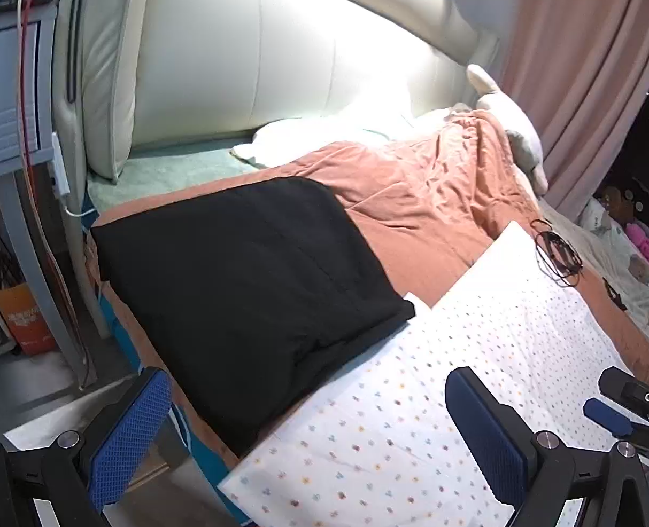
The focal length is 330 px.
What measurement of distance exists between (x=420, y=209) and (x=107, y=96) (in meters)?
0.61

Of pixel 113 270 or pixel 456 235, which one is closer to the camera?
pixel 113 270

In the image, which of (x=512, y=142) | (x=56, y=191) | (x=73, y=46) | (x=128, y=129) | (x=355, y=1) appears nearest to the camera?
(x=73, y=46)

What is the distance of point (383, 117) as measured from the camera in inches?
32.68

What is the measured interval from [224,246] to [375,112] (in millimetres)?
659

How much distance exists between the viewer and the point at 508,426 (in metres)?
0.07

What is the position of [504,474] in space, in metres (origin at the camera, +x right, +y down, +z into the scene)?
(0.048, 0.054, 0.063)

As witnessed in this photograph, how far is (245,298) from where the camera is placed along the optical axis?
0.31 meters

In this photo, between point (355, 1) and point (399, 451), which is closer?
point (399, 451)

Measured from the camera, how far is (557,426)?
40.2 centimetres

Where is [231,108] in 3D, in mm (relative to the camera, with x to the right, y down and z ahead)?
(-175, -302, 566)

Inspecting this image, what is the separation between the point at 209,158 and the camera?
577mm

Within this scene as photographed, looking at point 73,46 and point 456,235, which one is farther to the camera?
point 456,235

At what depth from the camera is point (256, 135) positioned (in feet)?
2.12

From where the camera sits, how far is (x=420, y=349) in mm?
415

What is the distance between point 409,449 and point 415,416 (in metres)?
0.04

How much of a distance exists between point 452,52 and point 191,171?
1236 mm

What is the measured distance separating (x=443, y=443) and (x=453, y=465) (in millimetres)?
30

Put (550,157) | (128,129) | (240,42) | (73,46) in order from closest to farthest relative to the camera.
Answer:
(73,46) < (128,129) < (240,42) < (550,157)

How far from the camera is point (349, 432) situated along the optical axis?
0.964 ft

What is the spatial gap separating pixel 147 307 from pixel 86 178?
1.025ft

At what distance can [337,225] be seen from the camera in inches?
18.25

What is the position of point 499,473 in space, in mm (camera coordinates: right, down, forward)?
(48, 56, 66)
